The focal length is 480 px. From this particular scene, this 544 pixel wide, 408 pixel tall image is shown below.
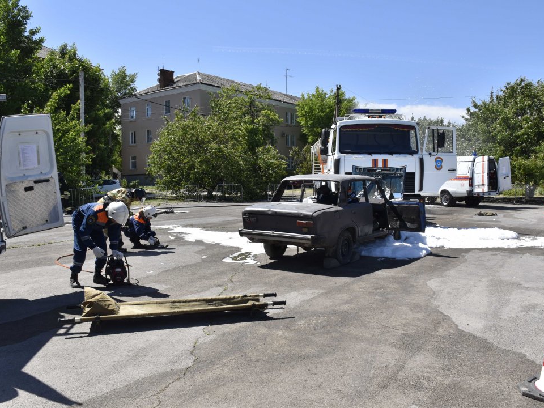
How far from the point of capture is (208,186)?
31430mm

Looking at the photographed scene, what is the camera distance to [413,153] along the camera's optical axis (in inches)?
548

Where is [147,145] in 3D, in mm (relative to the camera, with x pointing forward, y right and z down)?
(49068, -12749, -5954)

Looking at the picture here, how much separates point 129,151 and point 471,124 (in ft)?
116

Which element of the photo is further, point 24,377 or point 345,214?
point 345,214

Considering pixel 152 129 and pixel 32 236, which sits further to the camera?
pixel 152 129

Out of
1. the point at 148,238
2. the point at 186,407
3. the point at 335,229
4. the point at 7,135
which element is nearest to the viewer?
the point at 186,407

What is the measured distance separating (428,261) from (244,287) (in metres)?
3.94

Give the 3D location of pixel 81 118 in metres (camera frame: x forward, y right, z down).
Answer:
(27.24, -10.83, -4.89)

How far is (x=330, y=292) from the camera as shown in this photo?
687cm

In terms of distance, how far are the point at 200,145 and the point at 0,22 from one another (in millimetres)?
12904

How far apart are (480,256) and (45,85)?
77.4 feet

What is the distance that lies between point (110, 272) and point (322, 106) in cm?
5374

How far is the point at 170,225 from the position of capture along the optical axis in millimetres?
15392

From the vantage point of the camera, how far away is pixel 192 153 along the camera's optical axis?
3087 centimetres

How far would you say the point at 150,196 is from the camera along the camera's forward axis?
32.4 meters

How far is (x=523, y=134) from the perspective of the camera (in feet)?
105

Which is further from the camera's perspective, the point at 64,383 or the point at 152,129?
the point at 152,129

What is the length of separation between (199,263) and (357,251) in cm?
307

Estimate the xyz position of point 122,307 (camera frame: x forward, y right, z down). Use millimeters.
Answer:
(5472, -1708, 1189)

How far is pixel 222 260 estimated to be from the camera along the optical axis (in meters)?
9.38

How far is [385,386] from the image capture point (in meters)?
3.90

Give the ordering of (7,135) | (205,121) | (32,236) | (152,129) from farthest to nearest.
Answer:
(152,129), (205,121), (32,236), (7,135)
